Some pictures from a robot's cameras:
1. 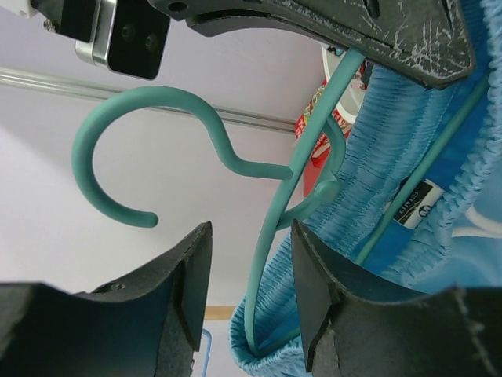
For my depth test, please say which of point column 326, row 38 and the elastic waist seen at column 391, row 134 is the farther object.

elastic waist seen at column 391, row 134

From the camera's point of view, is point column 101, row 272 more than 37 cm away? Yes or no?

yes

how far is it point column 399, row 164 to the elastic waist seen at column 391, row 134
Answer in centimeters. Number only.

1.9

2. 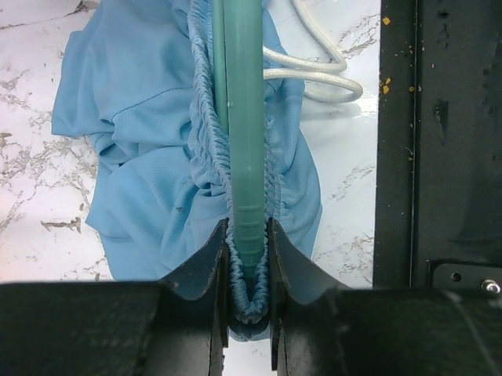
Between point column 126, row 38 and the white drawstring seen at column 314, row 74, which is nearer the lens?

white drawstring seen at column 314, row 74

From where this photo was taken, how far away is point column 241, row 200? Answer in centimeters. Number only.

10.2

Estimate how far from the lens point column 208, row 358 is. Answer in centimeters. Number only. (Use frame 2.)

6.8

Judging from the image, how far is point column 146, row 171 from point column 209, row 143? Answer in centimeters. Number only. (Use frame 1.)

17.1

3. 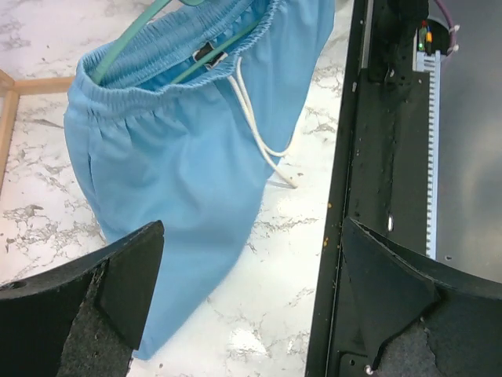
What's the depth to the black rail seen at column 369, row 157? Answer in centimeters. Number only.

47.0

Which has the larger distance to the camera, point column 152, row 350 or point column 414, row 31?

point column 414, row 31

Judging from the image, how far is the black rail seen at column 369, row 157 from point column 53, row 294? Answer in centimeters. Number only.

46.3

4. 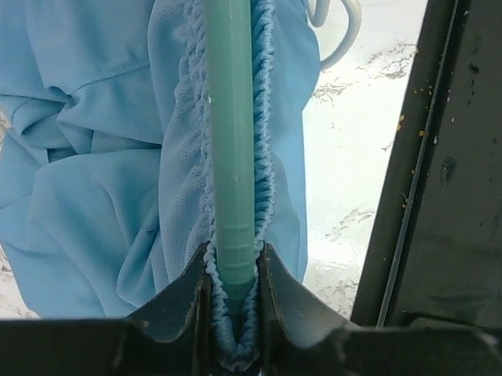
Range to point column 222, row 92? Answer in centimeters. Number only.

9.7

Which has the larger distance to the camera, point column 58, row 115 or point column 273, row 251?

point column 58, row 115

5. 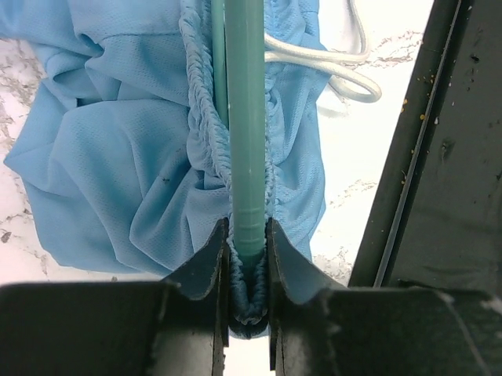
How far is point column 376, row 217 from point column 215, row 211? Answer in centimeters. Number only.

15.0

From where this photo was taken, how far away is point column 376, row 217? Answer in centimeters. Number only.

25.1

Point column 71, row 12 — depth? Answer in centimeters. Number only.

18.7

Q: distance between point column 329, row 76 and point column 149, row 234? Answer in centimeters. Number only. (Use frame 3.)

47.0

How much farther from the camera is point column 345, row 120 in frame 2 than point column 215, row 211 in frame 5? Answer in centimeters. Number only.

9.0

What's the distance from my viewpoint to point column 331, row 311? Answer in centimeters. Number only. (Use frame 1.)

6.6

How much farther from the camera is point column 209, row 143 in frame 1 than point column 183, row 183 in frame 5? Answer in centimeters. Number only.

57.2

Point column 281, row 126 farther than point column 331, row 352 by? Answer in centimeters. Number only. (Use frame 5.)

17.2

